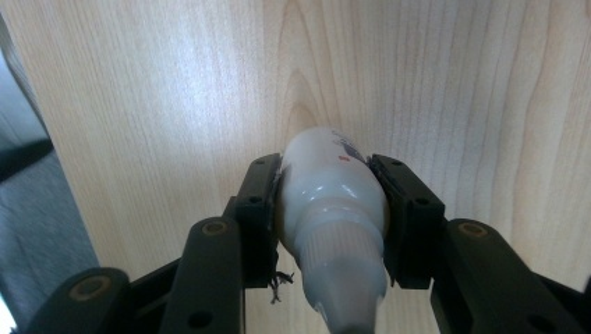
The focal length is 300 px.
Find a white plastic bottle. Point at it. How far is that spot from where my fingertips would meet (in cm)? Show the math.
Where the fingertips would meet: at (318, 184), depth ≈ 11.2 cm
White plastic bottle: at (331, 215), depth ≈ 7.3 cm
Forward = object depth - fingertip depth = 7.3 - 11.2 = -3.9 cm
Right of the fingertips ≈ 0.0 cm
Down from the fingertips ≈ 0.5 cm
Distance = √(forward² + right² + down²) = √((-3.9)² + 0.0² + 0.5²) = 3.9 cm
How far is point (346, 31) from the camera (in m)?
0.134
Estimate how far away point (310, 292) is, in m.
0.064
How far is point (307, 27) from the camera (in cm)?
13.4
